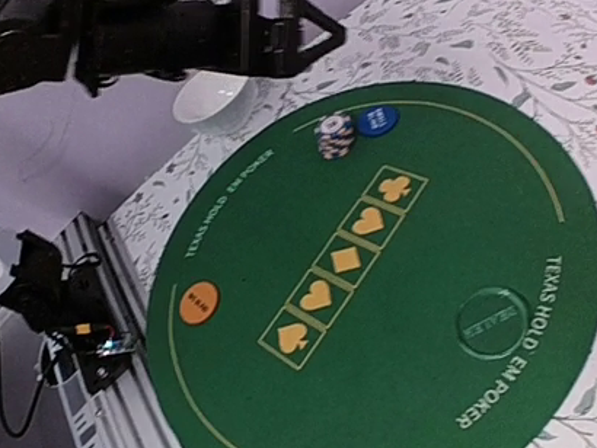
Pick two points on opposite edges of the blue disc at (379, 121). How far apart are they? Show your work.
Real size ≈ 4.6 cm
Endpoints: (358, 121), (398, 121)
Apparent size = 398 − 358 = 40 px
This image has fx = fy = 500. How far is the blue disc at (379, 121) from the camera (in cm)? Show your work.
Depth = focal length × real size ÷ apparent size = 500 × 4.6 ÷ 40 = 57.5 cm
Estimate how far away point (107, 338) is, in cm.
53.4
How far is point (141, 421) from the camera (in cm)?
47.7
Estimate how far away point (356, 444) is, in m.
0.38
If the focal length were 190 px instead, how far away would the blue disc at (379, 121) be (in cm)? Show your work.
Depth = focal length × real size ÷ apparent size = 190 × 4.6 ÷ 40 = 21.8 cm
